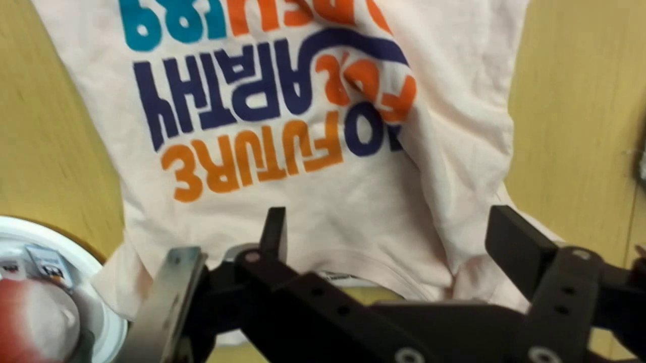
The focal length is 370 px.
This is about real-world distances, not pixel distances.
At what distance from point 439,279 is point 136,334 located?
24.4cm

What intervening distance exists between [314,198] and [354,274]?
67 millimetres

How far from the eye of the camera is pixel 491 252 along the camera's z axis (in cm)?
15.8

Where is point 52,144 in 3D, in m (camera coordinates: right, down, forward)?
(-0.196, -0.027, 0.269)

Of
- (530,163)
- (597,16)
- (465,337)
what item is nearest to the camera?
(465,337)

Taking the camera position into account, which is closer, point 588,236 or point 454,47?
point 454,47

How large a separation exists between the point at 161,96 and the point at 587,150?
30.1cm

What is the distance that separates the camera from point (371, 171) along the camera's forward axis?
0.266m

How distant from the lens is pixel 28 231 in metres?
0.281

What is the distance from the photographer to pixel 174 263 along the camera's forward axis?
4.21 inches

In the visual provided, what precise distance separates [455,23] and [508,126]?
0.077m

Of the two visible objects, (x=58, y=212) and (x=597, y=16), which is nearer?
(x=597, y=16)

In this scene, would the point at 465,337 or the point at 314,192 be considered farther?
the point at 314,192

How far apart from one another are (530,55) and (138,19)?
0.252m

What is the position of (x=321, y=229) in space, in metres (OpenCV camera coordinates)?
(-0.001, 0.036, 0.281)

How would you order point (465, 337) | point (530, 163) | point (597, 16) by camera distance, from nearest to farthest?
point (465, 337), point (597, 16), point (530, 163)

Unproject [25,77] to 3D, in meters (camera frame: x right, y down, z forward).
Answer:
(-0.201, -0.071, 0.251)

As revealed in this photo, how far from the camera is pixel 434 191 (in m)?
0.248

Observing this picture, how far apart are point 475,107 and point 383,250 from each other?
122 mm

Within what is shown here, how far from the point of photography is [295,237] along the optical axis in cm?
28.0

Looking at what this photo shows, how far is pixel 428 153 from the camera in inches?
9.49

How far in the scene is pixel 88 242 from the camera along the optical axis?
0.300 m

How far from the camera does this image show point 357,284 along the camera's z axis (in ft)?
1.017
